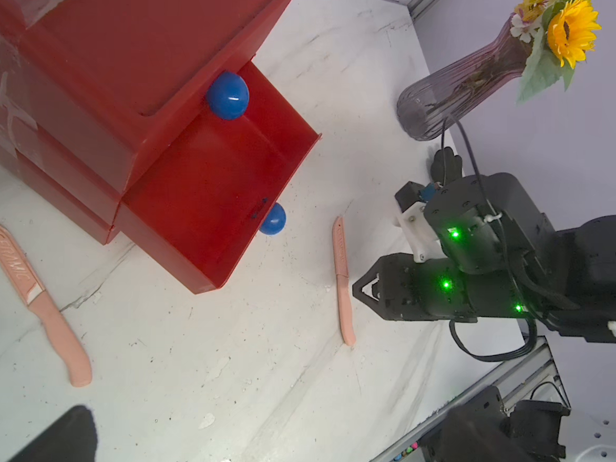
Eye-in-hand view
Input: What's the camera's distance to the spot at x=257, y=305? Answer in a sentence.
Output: It's about 425 millimeters away.
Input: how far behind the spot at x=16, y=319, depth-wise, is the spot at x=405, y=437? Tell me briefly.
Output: By about 217 millimeters.
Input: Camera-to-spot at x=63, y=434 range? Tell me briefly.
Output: About 78 millimeters.
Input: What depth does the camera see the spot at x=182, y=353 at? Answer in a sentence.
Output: It's roughly 363 millimeters from the lens.
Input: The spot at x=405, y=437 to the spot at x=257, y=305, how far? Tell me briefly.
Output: Close to 280 millimeters.
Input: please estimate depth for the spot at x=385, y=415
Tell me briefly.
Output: Depth: 493 millimeters.
